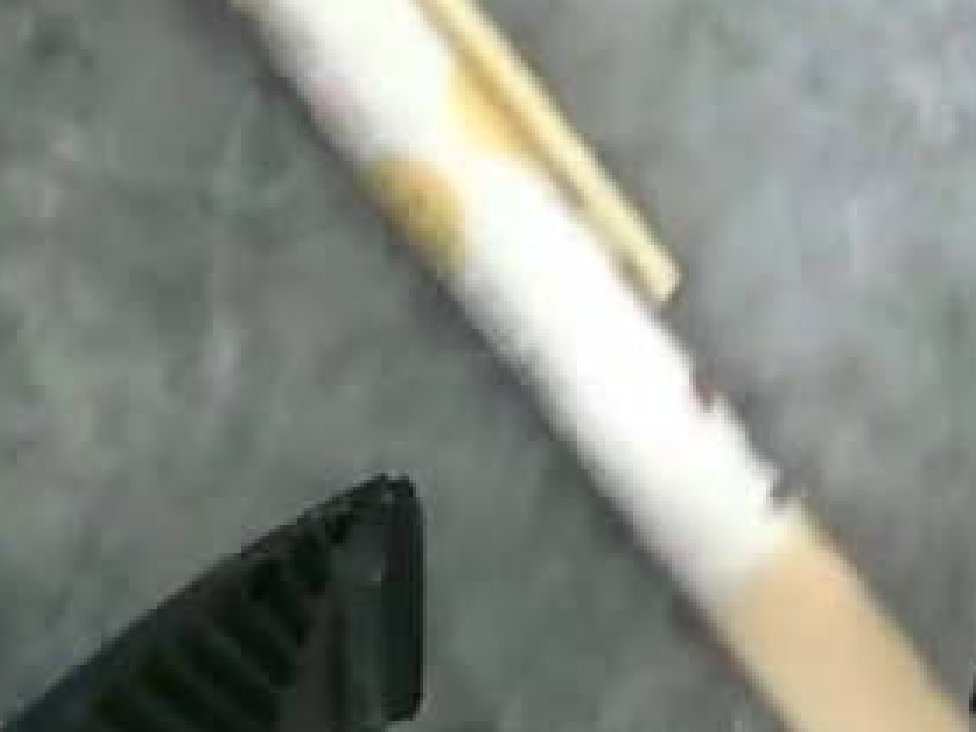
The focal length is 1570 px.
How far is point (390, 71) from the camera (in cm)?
11.5
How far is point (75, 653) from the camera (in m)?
0.124
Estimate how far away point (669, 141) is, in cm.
12.6
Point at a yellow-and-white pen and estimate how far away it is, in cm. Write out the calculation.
Position in the image: (407, 78)
Opposite edges: (511, 367), (664, 250)
Size in the image = sqrt((664 - 511)^2 + (367 - 250)^2) = 193 px
True size ≈ 1.5 cm
Distance = focal length * true size / size in the image = 1570 * 1.5 / 193 = 12.2 cm
